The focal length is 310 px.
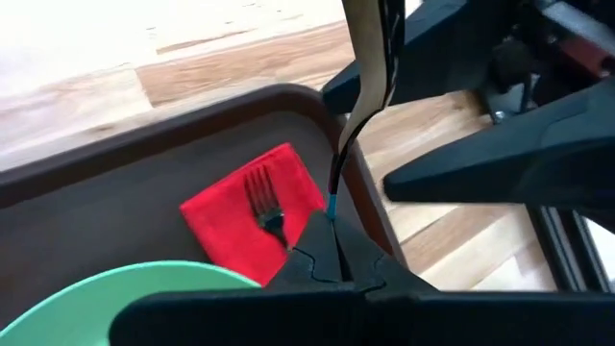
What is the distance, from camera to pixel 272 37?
31.2 centimetres

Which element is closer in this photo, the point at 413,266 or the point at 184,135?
the point at 184,135

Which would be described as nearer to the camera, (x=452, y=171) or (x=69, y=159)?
(x=452, y=171)

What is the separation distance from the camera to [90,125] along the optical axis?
0.826ft

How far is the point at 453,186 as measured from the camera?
87 millimetres

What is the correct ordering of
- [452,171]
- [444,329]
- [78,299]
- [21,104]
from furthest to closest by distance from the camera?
1. [21,104]
2. [78,299]
3. [452,171]
4. [444,329]

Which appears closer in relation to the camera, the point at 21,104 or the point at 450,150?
the point at 450,150

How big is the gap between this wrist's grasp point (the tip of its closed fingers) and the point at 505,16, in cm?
10.3

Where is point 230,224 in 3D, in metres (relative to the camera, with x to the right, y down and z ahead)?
(-0.071, 0.043, 0.275)

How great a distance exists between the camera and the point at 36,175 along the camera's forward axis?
8.69 inches

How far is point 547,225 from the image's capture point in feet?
1.33

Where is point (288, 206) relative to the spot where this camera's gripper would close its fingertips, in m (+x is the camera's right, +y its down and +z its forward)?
(-0.030, 0.010, 0.187)

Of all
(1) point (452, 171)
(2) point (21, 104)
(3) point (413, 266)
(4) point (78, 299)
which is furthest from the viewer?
(3) point (413, 266)

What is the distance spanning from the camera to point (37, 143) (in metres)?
0.24

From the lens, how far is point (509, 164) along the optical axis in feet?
0.26

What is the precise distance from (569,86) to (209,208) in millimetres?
248

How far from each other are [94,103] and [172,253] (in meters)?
0.14

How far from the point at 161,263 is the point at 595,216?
242 millimetres

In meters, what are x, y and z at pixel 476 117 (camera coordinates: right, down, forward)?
(0.214, -0.075, 0.398)

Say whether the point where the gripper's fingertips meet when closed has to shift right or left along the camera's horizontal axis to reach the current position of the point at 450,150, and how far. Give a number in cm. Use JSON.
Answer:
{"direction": "right", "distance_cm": 2.7}

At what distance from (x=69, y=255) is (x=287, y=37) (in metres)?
0.27

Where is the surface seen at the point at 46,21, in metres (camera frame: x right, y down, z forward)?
(-0.211, -0.124, 0.247)

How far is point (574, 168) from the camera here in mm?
82

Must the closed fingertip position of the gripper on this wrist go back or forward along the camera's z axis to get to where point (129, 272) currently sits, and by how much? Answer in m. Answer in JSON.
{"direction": "forward", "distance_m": 0.111}

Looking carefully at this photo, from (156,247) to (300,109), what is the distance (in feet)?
0.59

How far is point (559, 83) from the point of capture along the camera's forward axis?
0.390 ft

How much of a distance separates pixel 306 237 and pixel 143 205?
221 millimetres
